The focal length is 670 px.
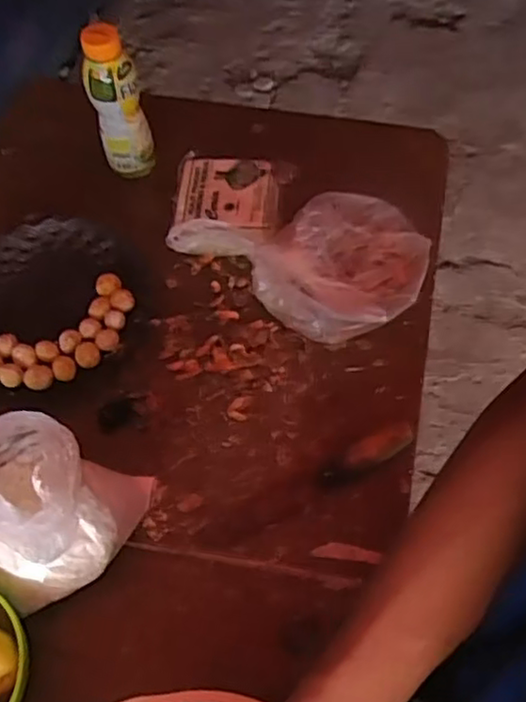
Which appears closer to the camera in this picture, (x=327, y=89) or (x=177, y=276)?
(x=177, y=276)

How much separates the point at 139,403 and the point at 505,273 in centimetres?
130.7

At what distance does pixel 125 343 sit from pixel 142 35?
181.0cm

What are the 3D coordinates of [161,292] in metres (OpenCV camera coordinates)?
(-0.118, -0.067, 0.804)

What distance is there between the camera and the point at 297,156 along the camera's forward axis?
95.2 cm

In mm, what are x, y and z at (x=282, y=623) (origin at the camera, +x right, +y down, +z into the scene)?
(18, 254, 608)

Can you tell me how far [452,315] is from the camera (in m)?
1.688

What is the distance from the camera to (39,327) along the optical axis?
796mm

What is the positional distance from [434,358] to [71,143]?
99.0 centimetres

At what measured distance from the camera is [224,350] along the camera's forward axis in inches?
29.40

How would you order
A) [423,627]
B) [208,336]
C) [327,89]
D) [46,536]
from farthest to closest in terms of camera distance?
[327,89] → [208,336] → [46,536] → [423,627]

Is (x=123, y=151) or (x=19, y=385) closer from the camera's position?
(x=19, y=385)

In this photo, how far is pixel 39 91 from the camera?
94.1cm

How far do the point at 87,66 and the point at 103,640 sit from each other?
59.8 cm

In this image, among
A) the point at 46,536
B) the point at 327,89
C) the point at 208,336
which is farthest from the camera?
the point at 327,89

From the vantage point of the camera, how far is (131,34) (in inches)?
87.99

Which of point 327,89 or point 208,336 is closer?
point 208,336

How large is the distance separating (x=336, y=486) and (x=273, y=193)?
37.3cm

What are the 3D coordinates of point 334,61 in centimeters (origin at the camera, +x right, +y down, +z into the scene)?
(22.5, -89.5, 219.7)

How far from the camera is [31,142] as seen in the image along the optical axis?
3.061 feet

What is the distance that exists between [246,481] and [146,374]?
160 millimetres

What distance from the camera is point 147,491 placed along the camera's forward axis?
671 mm

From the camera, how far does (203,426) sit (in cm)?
70.7
